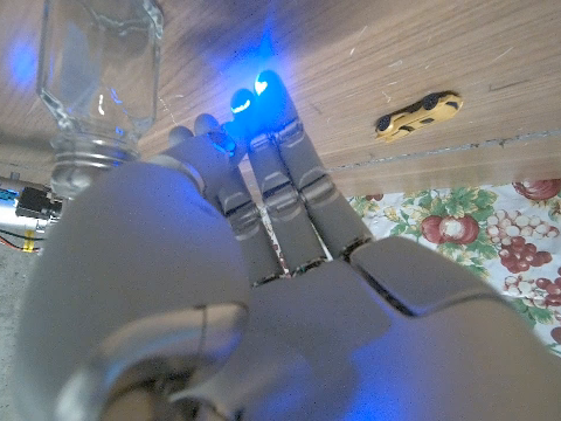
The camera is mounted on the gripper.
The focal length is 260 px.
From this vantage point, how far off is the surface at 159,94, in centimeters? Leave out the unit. 22.3
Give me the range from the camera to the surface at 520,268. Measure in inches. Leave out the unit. 19.5
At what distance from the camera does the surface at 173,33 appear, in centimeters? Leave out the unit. 15.9
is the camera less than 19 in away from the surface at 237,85 Yes.
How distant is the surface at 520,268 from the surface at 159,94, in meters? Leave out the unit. 0.625
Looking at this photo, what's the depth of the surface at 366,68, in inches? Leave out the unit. 7.6
